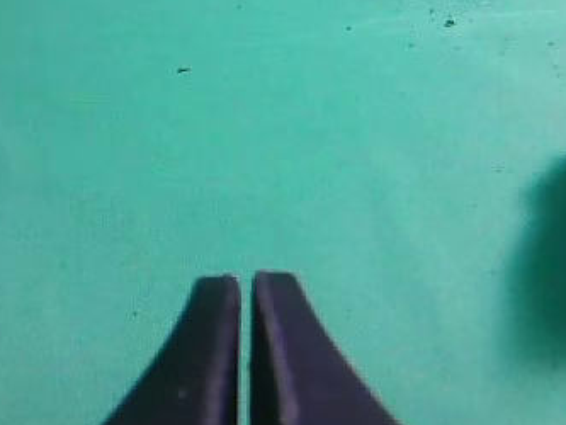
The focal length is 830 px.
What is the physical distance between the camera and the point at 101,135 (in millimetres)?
361

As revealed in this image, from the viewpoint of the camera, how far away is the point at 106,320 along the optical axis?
0.960 ft

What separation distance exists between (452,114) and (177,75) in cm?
12.8

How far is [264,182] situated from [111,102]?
9.0 cm

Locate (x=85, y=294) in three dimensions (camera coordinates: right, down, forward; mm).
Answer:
(-71, 29, 301)

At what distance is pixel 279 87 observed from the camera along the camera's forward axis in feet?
1.247

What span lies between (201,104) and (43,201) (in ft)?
0.276

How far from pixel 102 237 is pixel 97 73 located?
4.22 inches

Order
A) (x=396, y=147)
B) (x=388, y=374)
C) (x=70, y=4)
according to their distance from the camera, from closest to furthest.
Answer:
(x=388, y=374), (x=396, y=147), (x=70, y=4)

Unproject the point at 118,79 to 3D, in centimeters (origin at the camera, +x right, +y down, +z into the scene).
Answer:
(-7.8, -6.3, 38.9)

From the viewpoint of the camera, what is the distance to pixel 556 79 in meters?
0.376

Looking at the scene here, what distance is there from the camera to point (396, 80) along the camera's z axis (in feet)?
1.246

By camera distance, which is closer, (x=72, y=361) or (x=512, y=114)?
(x=72, y=361)

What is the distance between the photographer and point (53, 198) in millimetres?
336

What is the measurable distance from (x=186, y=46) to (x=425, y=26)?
0.388 ft

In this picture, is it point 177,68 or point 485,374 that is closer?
point 485,374

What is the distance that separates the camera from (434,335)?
0.283 meters

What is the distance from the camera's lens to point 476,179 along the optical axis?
13.14 inches

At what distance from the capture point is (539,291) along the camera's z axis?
295mm

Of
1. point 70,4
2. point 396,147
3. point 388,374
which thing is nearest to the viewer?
point 388,374

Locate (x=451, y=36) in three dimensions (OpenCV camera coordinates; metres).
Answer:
(0.081, -0.085, 0.402)

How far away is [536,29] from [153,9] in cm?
19.2

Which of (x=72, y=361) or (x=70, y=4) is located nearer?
(x=72, y=361)
